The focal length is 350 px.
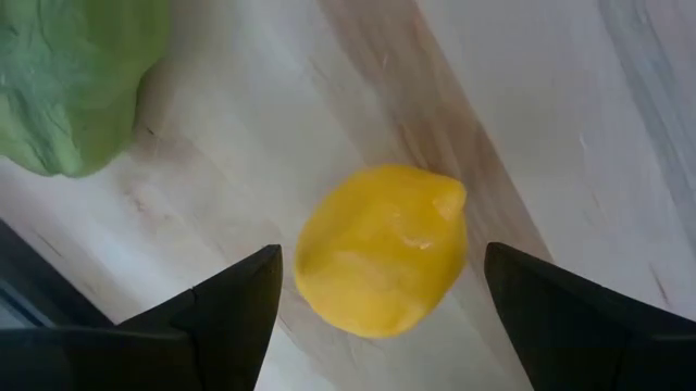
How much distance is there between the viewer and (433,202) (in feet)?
0.342

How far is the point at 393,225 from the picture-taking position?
0.103 m

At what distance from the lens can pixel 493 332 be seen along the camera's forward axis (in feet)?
0.539

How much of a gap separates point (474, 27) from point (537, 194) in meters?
0.065

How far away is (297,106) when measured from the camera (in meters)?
0.135

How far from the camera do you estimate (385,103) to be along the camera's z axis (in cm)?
12.9

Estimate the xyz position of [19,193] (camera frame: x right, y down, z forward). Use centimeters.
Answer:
(-16.9, -0.3, 17.8)

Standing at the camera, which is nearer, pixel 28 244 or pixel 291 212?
pixel 291 212

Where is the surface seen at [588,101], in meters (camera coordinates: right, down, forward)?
(0.080, -0.033, 0.117)

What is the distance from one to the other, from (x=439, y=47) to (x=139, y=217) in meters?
0.156

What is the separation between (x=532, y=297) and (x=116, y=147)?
14.1 centimetres

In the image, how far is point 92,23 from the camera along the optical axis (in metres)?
0.088

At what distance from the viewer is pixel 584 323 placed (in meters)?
0.067

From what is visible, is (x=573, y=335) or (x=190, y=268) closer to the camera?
(x=573, y=335)

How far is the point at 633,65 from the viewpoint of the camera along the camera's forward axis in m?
0.111

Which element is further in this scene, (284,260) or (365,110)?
(284,260)

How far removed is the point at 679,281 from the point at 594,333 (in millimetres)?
112

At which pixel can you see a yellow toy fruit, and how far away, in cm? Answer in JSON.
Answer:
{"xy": [380, 235], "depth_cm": 10.4}
